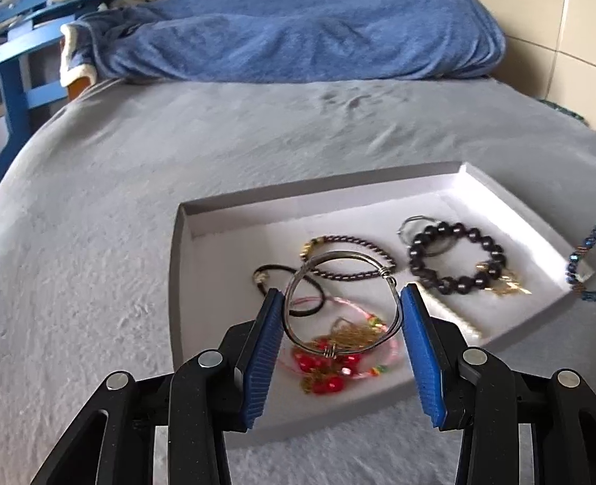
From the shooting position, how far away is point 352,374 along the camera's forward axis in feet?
0.58

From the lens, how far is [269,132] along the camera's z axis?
0.46 m

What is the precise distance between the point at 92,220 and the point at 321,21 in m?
0.82

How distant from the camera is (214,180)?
14.29 inches

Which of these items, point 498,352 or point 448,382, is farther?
point 498,352

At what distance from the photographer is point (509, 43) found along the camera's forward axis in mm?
1210

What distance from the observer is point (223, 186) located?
35.5 cm

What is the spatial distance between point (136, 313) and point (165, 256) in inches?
2.47

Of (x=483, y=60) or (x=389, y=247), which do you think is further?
(x=483, y=60)

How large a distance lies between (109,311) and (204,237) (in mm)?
106

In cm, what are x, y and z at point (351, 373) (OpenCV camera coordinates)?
(2.9, 7.6, 17.6)

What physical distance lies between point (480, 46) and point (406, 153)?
69.6 cm

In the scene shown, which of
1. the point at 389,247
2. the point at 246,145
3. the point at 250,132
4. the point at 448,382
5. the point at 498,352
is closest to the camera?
the point at 448,382

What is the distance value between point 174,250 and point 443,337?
0.19 m

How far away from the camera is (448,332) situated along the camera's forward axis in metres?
0.09

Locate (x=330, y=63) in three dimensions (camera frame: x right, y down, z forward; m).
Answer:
(0.079, -0.489, 0.798)

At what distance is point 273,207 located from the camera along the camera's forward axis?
0.28 meters

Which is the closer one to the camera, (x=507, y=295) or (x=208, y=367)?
(x=208, y=367)

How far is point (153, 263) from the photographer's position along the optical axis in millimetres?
258

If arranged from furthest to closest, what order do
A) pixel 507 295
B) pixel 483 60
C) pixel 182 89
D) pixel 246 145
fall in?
1. pixel 483 60
2. pixel 182 89
3. pixel 246 145
4. pixel 507 295

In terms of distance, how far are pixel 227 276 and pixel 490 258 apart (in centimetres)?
21.1

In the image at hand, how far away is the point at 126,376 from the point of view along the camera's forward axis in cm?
7.6

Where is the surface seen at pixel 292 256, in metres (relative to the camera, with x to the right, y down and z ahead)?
(-0.005, 0.011, 0.261)
